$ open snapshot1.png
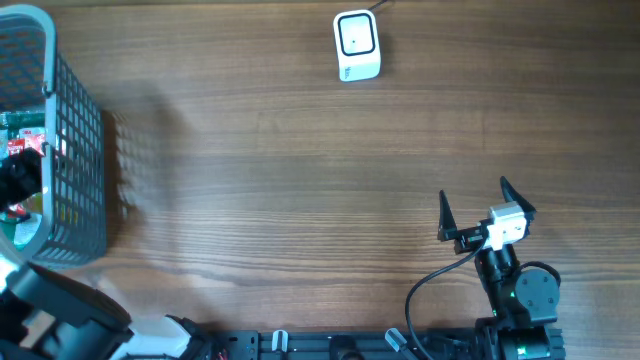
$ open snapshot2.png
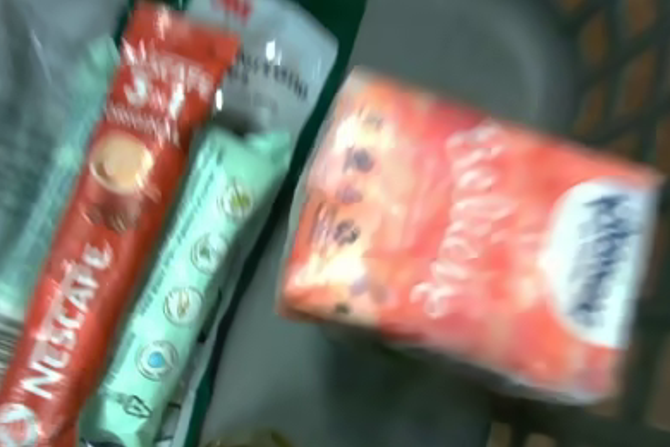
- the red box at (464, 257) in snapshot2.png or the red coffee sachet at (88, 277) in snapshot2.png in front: The red box.
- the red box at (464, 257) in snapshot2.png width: 52 mm.
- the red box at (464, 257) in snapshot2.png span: 74 mm.
